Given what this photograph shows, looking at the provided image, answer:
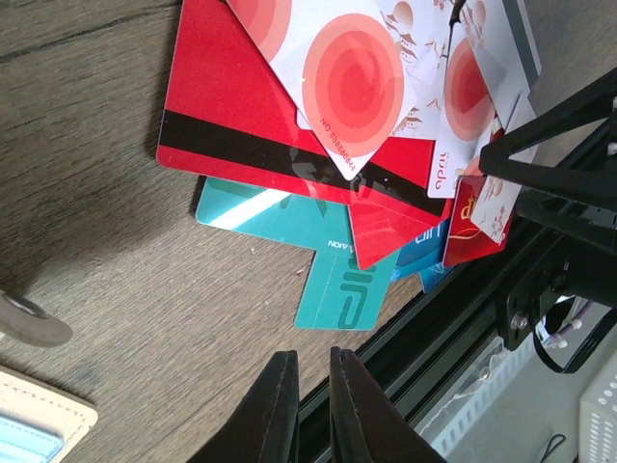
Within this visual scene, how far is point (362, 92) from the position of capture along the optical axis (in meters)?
0.15

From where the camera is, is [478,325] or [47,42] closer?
[47,42]

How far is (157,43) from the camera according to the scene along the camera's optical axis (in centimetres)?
11.3

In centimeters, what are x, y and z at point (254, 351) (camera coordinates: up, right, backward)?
(-5.2, -2.5, -16.7)

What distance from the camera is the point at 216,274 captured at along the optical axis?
0.15 metres

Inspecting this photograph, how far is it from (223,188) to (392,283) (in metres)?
0.12

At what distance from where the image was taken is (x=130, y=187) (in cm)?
11.9

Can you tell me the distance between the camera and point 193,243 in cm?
13.7

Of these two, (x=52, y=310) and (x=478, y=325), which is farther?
(x=478, y=325)

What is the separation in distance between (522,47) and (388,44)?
4.59 inches

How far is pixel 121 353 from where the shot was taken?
0.13 meters

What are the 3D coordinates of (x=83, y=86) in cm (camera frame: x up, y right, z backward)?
(4.2, -6.5, -10.5)

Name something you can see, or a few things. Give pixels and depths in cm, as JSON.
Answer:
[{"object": "red striped card", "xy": [242, 107], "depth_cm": 12.9}, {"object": "teal card", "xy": [347, 290], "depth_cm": 18.9}]

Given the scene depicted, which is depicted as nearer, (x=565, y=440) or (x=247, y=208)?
(x=247, y=208)

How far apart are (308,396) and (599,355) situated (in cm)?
51.9

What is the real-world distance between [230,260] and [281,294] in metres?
0.03

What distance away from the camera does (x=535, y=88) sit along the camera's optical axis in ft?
0.80

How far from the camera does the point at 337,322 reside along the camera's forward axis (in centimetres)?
19.2
